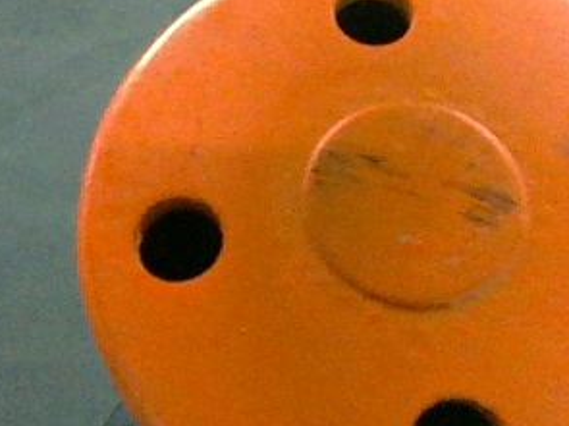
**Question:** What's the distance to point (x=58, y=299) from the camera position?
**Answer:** 46.5 cm.

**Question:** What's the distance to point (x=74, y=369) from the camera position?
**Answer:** 41.7 cm.

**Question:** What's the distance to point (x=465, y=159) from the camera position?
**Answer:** 7.5 cm.

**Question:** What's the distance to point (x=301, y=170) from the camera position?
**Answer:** 7.6 cm.

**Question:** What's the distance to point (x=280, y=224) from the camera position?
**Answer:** 7.5 cm.

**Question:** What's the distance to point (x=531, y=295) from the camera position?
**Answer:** 7.4 cm.

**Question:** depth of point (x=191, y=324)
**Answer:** 7.4 cm.

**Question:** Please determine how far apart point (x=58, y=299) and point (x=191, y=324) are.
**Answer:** 41.4 cm.

